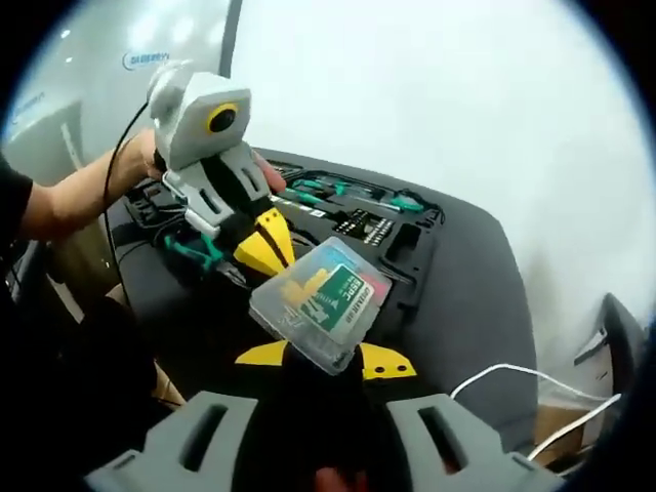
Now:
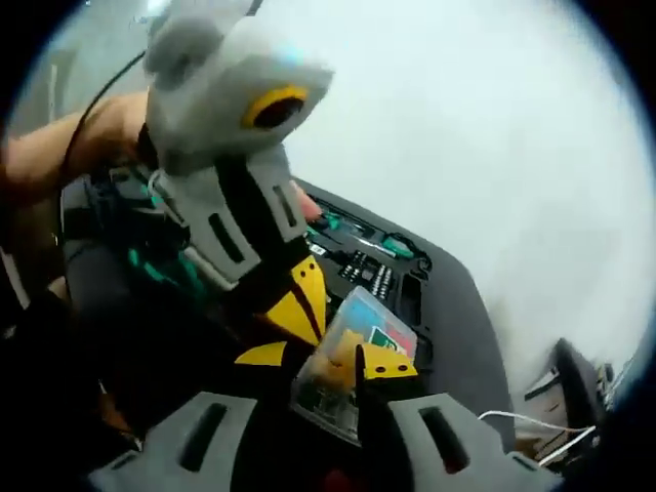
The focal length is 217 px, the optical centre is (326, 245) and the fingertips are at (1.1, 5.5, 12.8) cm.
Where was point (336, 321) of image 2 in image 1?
[303, 258]
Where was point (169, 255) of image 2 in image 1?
[195, 237]
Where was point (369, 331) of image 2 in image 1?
[334, 267]
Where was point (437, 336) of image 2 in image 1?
[429, 277]
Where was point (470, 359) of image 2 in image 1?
[477, 303]
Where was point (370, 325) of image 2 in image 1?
[337, 263]
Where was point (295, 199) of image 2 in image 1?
[259, 173]
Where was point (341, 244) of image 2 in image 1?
[343, 205]
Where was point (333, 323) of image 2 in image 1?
[300, 259]
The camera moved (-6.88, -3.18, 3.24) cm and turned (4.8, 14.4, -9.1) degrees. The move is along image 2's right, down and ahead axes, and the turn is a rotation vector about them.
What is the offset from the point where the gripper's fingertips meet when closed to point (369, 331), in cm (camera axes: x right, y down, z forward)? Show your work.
Match in image 1: (334, 267)
Lens distortion: small
With the camera's turn undone = (334, 267) rotated by (-4.8, -14.4, 9.1) degrees = (273, 283)
Parallax in x = 273 − 369 = -96 px
Pixels from centre = 273 − 326 = -53 px
Depth = (focal length × move right − pixels from centre × move ahead) / parallax = (217 × (-6.88) − (-53) × 3.24) / (-96) = (-1492.96 − (-171.72)) / (-96) = -1321.24 / (-96) = 13.8 cm
Right of the camera ≈ 2.9 cm
Down from the camera ≈ 5.9 cm
From the fingertips = (right, down, depth) − fingertips = (2.9, 5.9, 13.8) − (1.1, 5.5, 12.8) = (1.8, 0.4, 1.0) cm
Between the fingers? maybe
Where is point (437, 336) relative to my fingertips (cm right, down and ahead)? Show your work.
Match in image 1: (429, 277)
Lens distortion: too large to triangulate
Depth ≈ 20.4 cm
Right of the camera ≈ 12.3 cm
Down from the camera ≈ 10.2 cm
From the fingertips = (right, down, depth) − fingertips = (12.3, 10.2, 20.4) − (1.1, 5.5, 12.8) = (11.2, 4.7, 7.6) cm
Between the fingers? no
